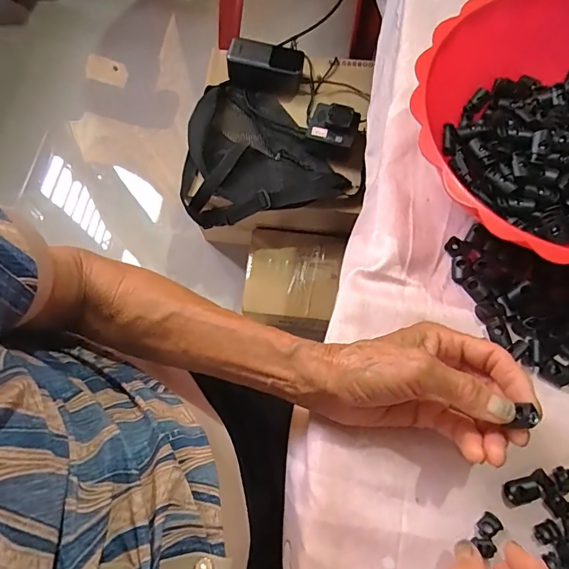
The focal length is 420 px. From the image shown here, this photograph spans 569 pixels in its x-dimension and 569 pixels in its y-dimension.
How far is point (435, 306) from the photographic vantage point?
0.34m

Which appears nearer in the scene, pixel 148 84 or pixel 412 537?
pixel 412 537

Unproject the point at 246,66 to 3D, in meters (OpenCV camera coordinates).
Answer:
(-0.068, -0.387, 0.752)

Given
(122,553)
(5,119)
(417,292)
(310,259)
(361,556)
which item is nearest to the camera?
(122,553)

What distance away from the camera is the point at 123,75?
1426mm

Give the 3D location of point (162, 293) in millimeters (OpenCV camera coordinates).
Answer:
(-94, 7, 325)

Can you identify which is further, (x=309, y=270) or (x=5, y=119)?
(x=5, y=119)

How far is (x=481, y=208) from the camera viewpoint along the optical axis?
298 mm

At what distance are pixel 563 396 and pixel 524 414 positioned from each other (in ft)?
0.33

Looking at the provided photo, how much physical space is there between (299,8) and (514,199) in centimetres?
123.5

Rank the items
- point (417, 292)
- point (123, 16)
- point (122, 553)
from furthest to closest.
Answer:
point (123, 16), point (417, 292), point (122, 553)

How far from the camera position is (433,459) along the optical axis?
30.1 centimetres

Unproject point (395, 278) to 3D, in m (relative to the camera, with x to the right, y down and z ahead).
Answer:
(0.092, -0.005, 0.349)

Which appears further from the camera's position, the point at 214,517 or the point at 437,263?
the point at 437,263

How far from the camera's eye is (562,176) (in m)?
0.35

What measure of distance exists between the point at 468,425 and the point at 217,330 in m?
0.18

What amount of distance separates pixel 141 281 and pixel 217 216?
16.51 inches

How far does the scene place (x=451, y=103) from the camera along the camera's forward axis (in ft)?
1.24

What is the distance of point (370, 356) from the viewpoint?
10.40 inches

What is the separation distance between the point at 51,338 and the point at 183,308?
0.12 meters

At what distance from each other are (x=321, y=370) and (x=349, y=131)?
0.54 meters

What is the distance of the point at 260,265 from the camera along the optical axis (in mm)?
783

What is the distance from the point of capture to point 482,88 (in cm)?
39.1
